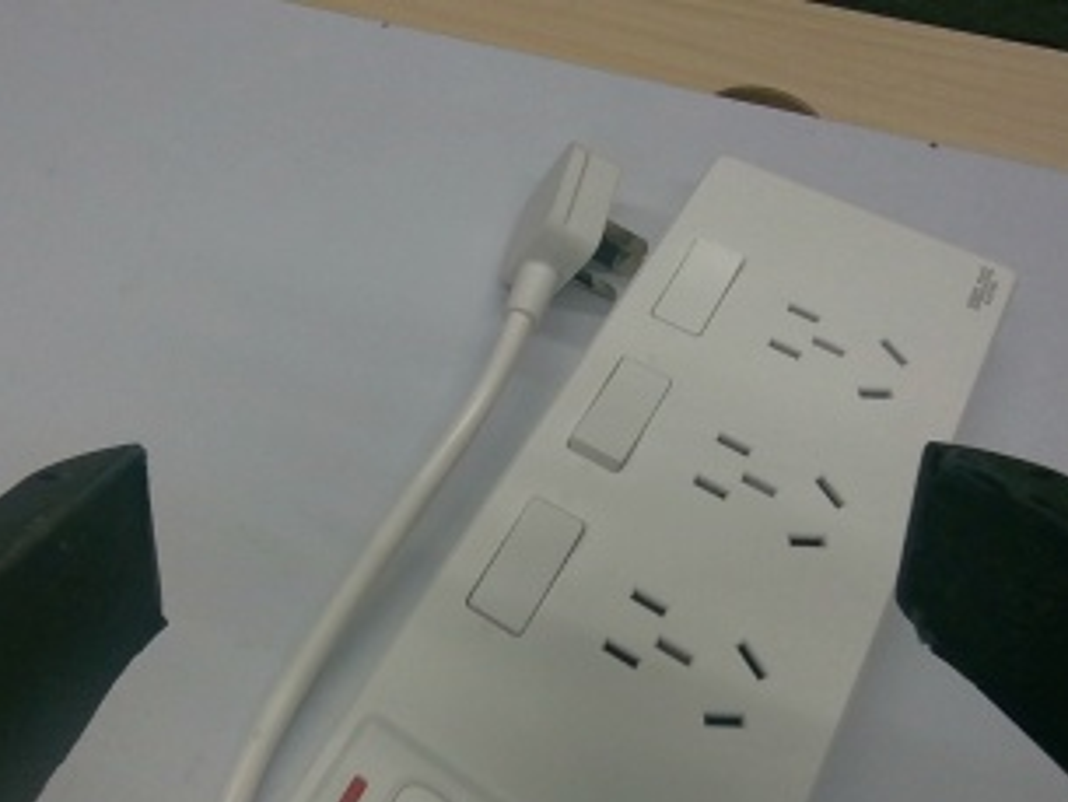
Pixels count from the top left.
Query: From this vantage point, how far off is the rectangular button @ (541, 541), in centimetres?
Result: 16.9 cm
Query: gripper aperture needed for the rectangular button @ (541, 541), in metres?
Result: 0.014 m
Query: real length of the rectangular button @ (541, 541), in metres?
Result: 0.028 m
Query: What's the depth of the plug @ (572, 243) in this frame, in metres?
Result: 0.202 m
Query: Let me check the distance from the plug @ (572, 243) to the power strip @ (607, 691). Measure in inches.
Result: 4.4 in
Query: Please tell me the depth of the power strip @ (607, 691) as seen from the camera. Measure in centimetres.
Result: 15.5 cm
